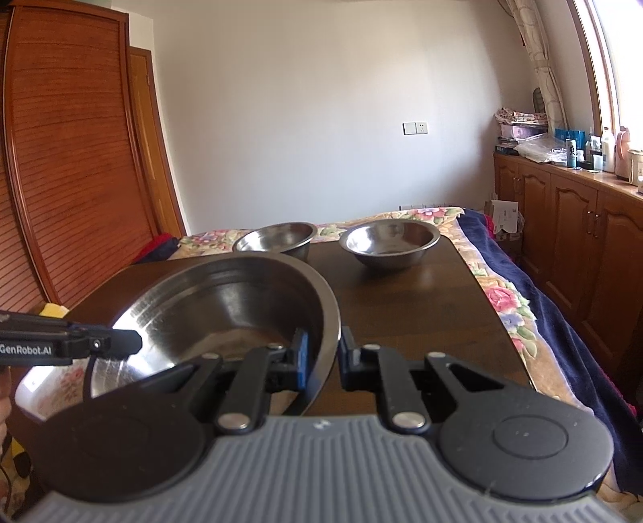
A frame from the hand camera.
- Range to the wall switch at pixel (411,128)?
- 6ft
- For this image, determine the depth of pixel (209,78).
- 6ft
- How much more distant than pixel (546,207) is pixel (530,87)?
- 1ft
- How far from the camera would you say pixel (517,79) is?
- 5ft
